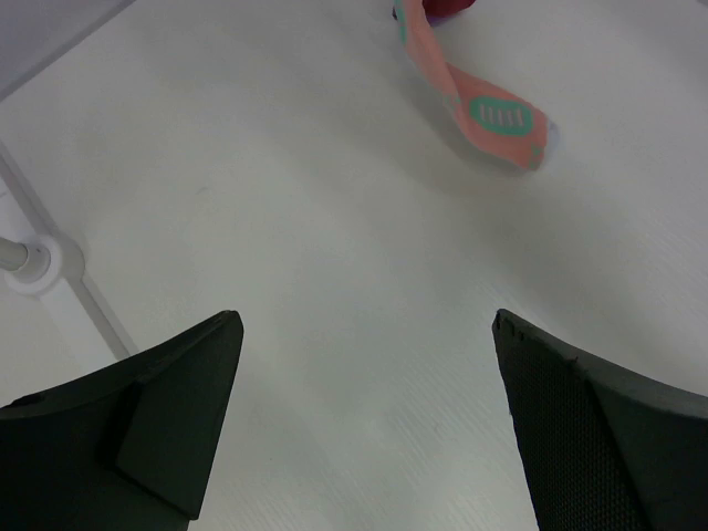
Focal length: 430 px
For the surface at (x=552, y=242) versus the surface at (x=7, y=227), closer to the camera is the surface at (x=552, y=242).
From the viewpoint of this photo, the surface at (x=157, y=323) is 373mm away.
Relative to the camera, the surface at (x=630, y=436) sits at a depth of 71mm.
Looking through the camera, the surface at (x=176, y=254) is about 387mm away.
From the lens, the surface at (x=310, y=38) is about 424mm away.
